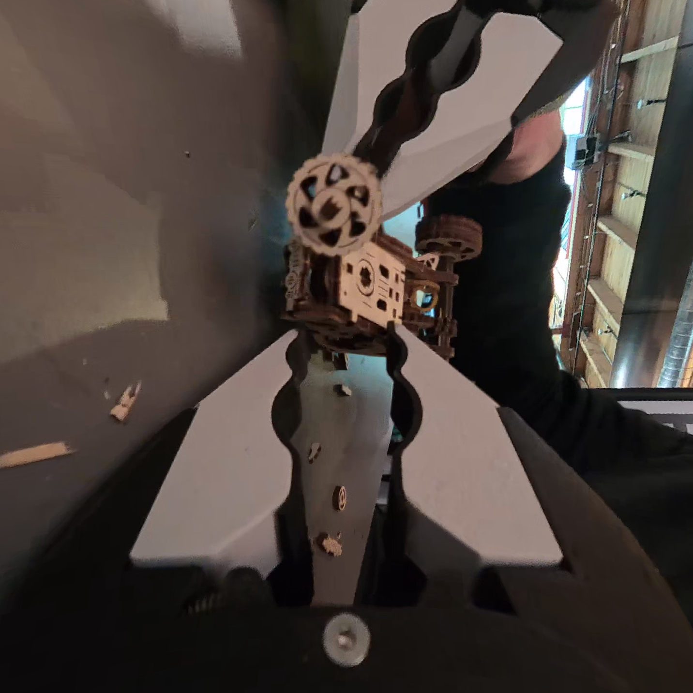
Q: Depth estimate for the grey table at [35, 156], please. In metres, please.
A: 0.072 metres
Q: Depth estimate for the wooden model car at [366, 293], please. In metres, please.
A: 0.132 metres
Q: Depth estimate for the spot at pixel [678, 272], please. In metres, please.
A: 3.719 metres
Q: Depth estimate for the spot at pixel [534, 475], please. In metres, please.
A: 0.074 metres
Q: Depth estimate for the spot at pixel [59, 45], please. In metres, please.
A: 0.078 metres
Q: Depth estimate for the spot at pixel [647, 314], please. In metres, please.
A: 4.040 metres
